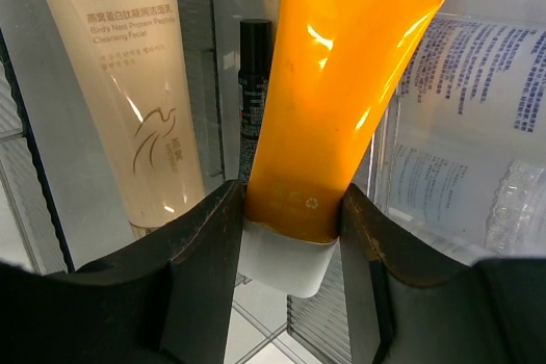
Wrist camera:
- Would a person facing the camera see the orange tube located at (332, 74) to the right of the beige tube located at (113, 63)?
(A) yes
(B) no
- B
- If the orange tube located at (332, 74) were moved halfway toward the beige tube located at (113, 63), would it then be left of the beige tube located at (113, 63) in the camera's view?
(A) yes
(B) no
- B
